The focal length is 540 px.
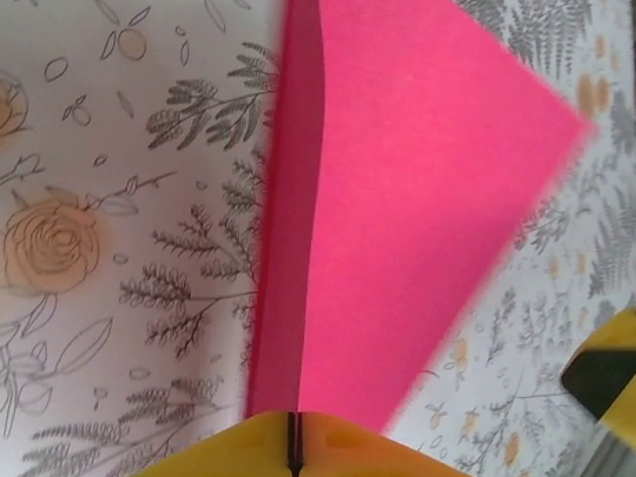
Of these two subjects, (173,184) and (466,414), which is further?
(466,414)

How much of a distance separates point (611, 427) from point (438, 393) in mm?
126

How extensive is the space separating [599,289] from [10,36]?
48.4cm

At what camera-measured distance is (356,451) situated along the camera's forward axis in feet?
0.247

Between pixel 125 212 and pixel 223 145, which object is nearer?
pixel 125 212

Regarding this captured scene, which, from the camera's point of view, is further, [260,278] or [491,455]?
[491,455]

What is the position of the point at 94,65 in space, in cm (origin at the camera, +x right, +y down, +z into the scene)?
(-6.5, -5.0, 15.3)

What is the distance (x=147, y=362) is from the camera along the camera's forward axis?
0.552 feet

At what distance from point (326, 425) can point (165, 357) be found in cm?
10.4

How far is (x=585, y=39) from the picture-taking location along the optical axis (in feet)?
1.428

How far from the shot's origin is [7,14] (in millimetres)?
135

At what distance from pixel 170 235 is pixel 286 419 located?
102 mm

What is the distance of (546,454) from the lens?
1.345 ft

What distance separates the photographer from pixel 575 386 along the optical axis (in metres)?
0.170

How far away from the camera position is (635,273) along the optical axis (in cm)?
55.6

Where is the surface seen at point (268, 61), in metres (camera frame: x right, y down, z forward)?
(-0.019, -0.066, 0.201)

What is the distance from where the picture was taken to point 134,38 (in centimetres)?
16.2
